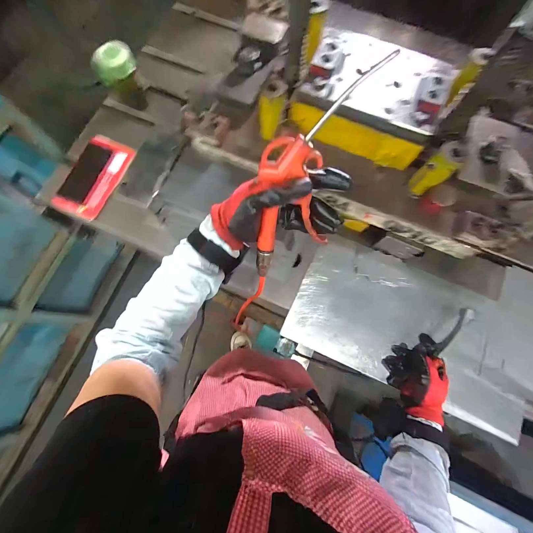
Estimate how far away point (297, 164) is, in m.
0.265
